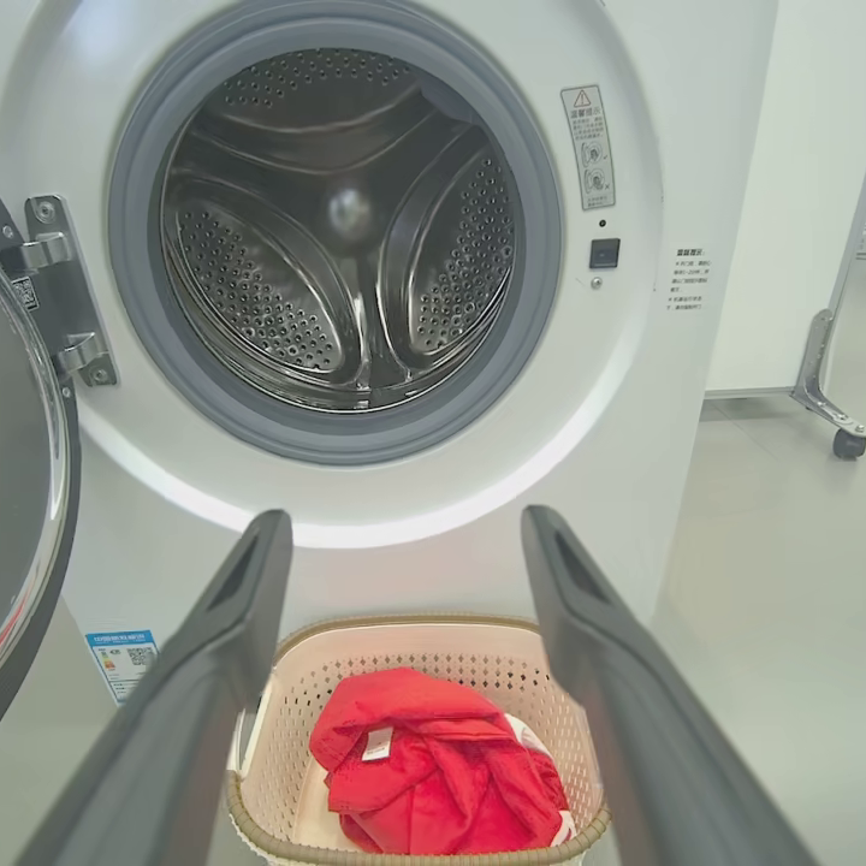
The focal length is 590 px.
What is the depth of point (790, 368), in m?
1.126
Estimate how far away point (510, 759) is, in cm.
48.0
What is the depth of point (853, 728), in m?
0.641
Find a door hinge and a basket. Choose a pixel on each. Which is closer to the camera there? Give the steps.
Door hinge: at (40, 262), depth ≈ 40.1 cm
Basket: at (473, 651), depth ≈ 55.9 cm
Depths: 40.1 < 55.9
Closer: door hinge
